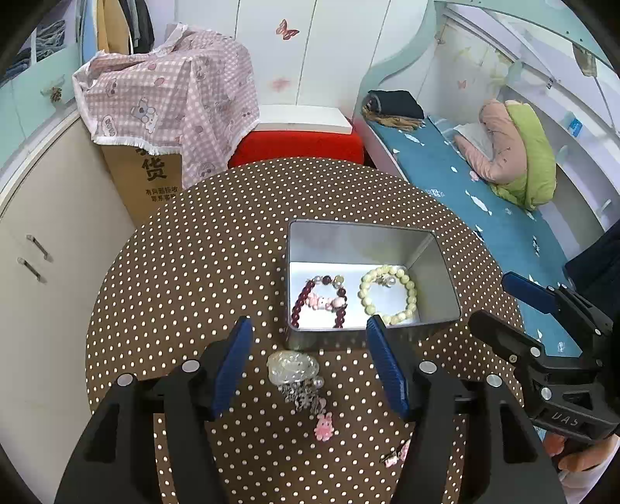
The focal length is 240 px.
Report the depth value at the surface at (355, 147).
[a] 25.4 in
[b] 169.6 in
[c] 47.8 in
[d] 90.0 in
c
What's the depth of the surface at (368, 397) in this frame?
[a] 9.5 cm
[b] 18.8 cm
b
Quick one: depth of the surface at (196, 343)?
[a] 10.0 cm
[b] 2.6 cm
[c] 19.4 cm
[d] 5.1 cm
c
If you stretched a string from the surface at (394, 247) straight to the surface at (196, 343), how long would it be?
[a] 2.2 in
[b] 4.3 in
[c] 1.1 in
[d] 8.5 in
d
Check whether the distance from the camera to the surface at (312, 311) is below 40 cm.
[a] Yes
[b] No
a
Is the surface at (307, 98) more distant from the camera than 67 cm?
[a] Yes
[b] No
a
